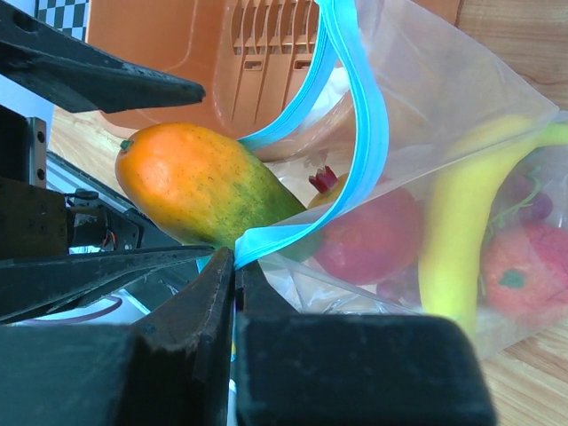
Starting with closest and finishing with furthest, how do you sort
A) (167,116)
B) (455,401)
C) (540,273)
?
(455,401)
(540,273)
(167,116)

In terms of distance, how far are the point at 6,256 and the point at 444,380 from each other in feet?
0.55

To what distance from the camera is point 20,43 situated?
132 mm

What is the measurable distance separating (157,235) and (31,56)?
0.41m

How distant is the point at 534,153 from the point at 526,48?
7.8 centimetres

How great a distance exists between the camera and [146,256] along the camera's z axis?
0.505 feet

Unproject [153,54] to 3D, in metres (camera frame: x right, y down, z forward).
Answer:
(-0.131, -0.158, 0.368)

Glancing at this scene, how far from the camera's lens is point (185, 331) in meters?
0.07

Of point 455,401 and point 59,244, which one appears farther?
point 59,244

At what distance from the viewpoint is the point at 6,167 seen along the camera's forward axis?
0.16m

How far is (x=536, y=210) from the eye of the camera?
27.7cm

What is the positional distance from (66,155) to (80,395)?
0.77 metres

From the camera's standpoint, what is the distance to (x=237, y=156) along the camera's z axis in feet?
0.56

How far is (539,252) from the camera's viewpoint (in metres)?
0.28

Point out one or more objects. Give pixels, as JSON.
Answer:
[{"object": "banana", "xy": [456, 223]}, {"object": "bag", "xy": [456, 88]}, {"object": "teal zipper", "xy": [364, 133]}]

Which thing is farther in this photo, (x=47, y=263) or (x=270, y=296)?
(x=47, y=263)

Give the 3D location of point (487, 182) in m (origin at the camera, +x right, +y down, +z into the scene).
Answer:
(0.117, -0.018, 0.229)

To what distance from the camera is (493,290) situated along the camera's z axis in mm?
277
